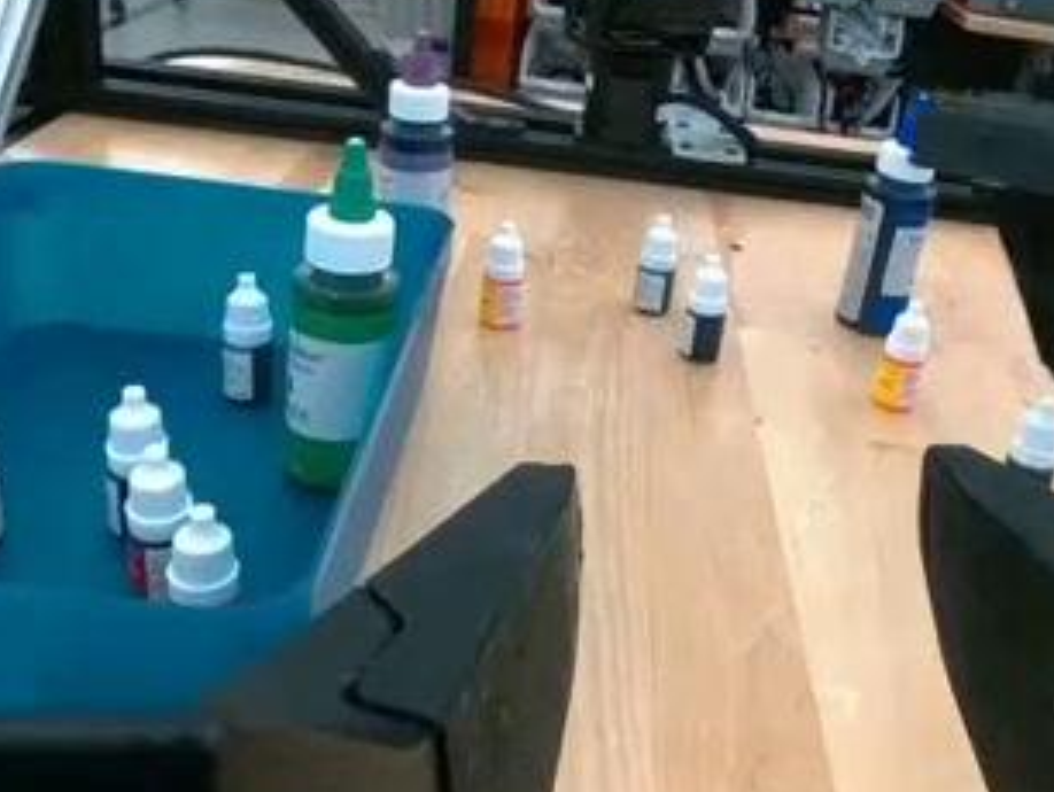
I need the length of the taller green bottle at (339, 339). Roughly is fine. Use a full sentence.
The estimate for the length of the taller green bottle at (339, 339) is 5 in.
